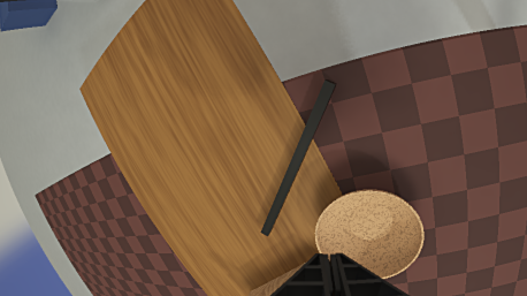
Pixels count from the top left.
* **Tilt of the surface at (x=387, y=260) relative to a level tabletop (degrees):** 50
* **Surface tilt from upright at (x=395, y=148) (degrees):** 90
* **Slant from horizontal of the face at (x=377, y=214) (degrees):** 0
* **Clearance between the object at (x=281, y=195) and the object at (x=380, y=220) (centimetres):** 4
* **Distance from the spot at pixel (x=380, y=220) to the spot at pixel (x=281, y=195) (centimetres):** 9
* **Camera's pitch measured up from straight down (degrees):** 29
